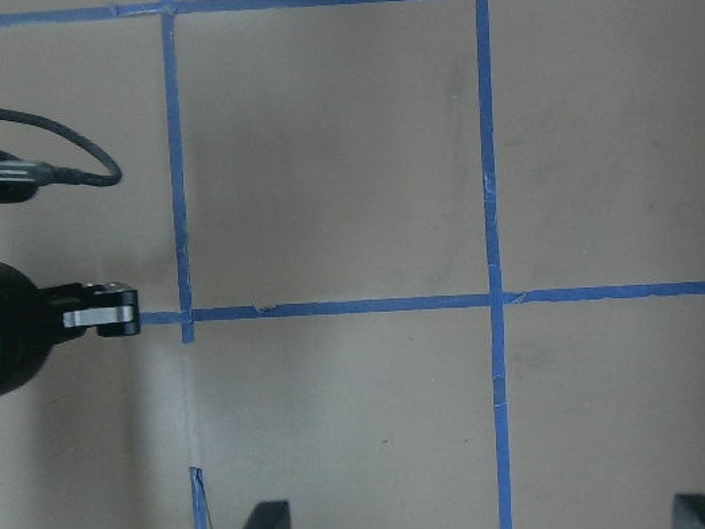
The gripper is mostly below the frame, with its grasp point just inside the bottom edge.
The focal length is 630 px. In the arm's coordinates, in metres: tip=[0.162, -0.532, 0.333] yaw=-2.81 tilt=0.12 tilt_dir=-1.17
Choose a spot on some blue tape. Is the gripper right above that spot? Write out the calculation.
Blue tape: at (196, 475)
Spot straight below the gripper: (452, 361)
Error right in the picture ~ -0.209 m
Error up in the picture ~ -0.089 m
Picture right, in the arm's axes = (cos(yaw), sin(yaw)) = (cos(-2.81), sin(-2.81)) = (-0.946, -0.326)
Picture up, in the arm's axes = (-sin(yaw), cos(yaw)) = (0.326, -0.946)
Move = error right * picture right + error up * picture up = -0.209 * (-0.946, -0.326) + (-0.089) * (0.326, -0.946) = (0.169, 0.152) m
Target = tip + move = (0.162, -0.532) + (0.169, 0.152) = (0.331, -0.380) m
Length of the move = sqrt(0.169**2 + 0.152**2) = 0.227 m
Lined up (within 0.02 m)? 0.227 >= 0.02, so no
